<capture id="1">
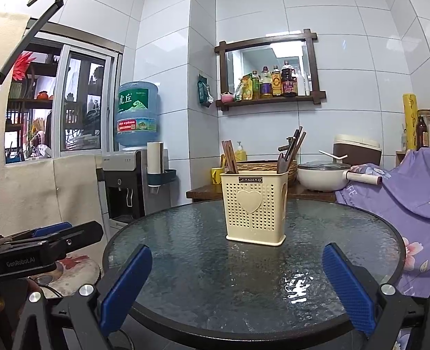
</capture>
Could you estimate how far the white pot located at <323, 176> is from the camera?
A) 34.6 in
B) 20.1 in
A)
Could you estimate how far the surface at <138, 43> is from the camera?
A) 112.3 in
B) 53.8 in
B)
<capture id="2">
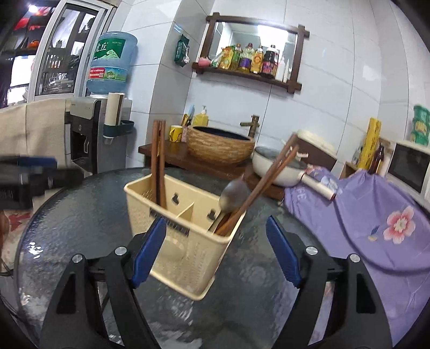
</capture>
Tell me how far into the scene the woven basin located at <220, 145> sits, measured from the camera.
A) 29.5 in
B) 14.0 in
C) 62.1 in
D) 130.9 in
A)
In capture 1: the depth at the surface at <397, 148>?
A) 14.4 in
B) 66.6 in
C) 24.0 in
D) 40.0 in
D)
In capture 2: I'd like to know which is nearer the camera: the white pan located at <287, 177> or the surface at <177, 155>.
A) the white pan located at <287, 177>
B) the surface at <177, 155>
A)
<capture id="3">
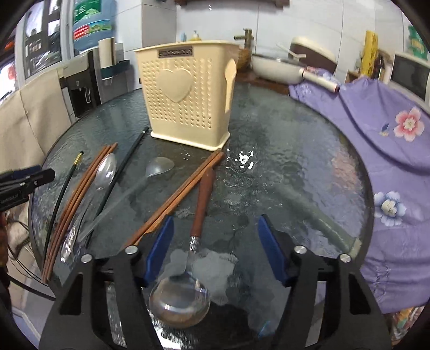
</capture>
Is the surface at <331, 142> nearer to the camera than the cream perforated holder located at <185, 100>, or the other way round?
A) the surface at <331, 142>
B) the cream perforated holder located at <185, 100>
B)
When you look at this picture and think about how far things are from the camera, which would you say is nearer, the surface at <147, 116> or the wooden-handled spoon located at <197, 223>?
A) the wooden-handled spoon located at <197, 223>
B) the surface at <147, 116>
A)
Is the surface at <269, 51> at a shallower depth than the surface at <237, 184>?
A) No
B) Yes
A)
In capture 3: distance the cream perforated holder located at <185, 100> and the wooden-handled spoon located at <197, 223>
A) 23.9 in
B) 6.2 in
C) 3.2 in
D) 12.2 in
B)
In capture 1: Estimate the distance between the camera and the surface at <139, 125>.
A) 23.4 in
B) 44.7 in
B)
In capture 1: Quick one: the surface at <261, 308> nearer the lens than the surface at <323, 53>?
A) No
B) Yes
B)
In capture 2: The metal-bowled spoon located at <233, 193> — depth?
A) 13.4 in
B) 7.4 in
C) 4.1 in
B)
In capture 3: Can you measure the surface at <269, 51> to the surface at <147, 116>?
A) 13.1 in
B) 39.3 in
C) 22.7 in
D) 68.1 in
B)
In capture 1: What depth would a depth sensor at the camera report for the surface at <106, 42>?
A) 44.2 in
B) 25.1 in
A)
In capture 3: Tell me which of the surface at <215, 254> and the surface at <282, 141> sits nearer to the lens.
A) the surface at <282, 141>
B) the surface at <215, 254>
B)
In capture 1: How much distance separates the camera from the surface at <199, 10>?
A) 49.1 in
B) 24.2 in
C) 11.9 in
A)
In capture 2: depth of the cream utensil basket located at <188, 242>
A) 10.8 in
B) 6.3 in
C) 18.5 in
B)
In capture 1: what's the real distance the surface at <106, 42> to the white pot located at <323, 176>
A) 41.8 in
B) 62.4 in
B)
